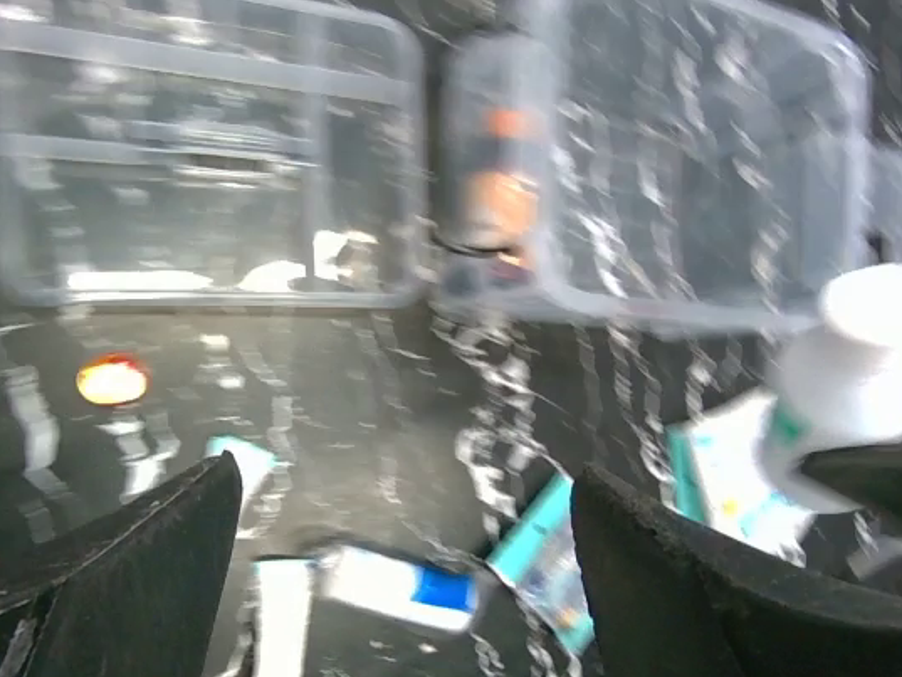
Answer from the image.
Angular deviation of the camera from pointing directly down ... 28 deg
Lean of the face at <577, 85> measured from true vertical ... 90 deg
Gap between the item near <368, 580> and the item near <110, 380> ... 122 millimetres
